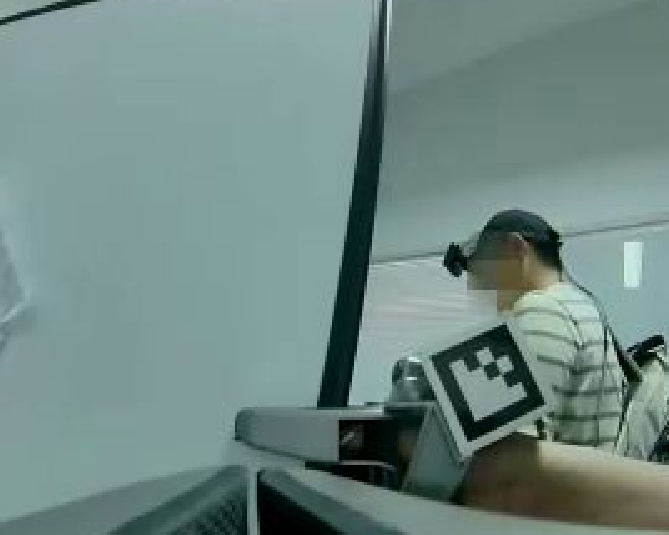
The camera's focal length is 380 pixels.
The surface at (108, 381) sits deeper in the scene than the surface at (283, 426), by 4 cm.
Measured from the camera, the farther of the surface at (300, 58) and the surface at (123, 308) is the surface at (300, 58).
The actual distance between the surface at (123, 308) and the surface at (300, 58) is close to 31 cm.
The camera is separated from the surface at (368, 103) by 35 cm.
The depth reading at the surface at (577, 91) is 208 cm.
